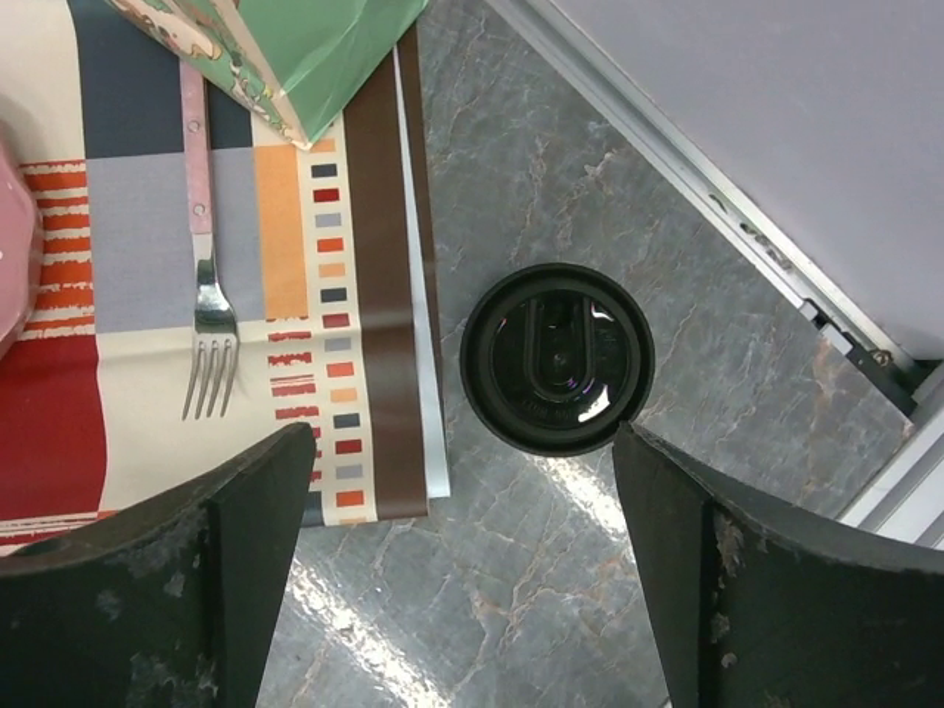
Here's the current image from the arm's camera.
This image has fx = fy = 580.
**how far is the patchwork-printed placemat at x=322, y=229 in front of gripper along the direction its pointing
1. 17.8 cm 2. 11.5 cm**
1

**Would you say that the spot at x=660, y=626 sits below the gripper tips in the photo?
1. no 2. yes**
2

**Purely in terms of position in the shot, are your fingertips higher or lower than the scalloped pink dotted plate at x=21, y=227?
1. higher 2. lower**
2

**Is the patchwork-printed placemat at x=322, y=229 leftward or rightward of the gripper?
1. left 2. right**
1

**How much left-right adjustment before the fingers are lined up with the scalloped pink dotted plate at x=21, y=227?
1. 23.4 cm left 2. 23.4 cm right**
1

